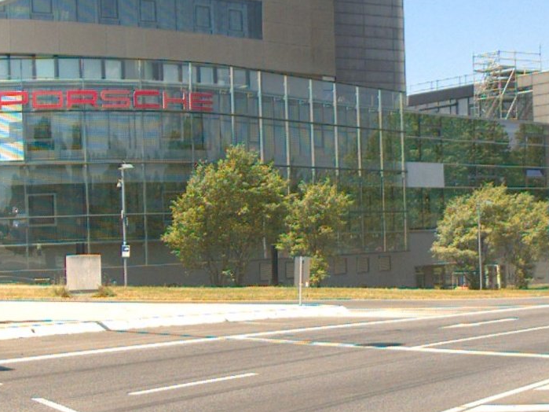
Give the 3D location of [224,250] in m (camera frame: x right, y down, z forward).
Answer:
(-2.09, 1.74, 52.28)

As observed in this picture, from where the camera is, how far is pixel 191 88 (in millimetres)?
57367

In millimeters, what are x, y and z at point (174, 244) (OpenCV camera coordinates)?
(-4126, 1495, 52106)

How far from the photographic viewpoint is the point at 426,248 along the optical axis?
250 feet

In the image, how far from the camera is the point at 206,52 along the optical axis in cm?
7142

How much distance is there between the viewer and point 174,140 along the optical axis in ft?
189

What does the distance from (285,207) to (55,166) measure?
1040cm

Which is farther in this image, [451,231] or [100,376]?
[451,231]

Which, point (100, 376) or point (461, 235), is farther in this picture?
point (461, 235)

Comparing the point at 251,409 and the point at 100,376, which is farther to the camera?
the point at 100,376

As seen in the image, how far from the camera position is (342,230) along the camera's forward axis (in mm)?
56506

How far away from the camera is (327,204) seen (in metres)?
55.9

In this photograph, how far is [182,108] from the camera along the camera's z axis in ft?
186

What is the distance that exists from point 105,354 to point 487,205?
5131 cm

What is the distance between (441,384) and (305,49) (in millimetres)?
62586

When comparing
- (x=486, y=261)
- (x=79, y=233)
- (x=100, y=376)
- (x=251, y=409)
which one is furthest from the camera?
(x=486, y=261)

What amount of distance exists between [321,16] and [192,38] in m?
10.9

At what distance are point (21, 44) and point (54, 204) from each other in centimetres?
1283

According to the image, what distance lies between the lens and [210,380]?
622 inches

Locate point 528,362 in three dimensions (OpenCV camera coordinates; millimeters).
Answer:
(3810, 2230, 19129)

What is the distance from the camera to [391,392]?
14698mm

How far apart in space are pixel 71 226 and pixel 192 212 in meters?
6.70

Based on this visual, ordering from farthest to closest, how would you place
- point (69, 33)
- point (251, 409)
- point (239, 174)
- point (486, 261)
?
1. point (486, 261)
2. point (69, 33)
3. point (239, 174)
4. point (251, 409)
